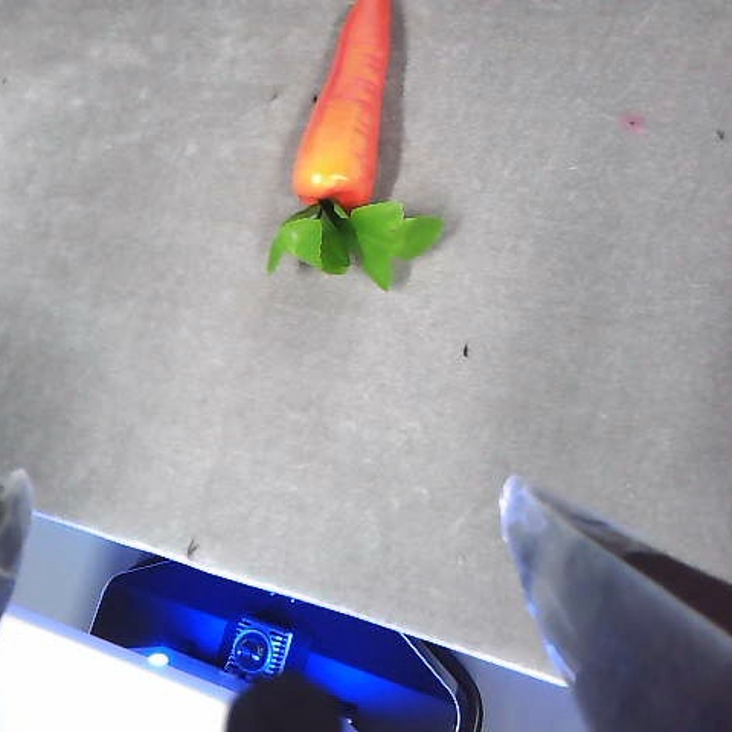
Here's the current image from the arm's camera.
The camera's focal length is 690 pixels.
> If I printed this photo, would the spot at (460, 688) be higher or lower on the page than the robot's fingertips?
In the photo, the spot at (460, 688) appears lower than the robot's fingertips.
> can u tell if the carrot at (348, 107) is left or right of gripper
From what I can see, right.
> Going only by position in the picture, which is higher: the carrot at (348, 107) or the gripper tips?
The carrot at (348, 107) is higher in the picture.
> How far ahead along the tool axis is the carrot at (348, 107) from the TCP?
Something like 24.1 cm.
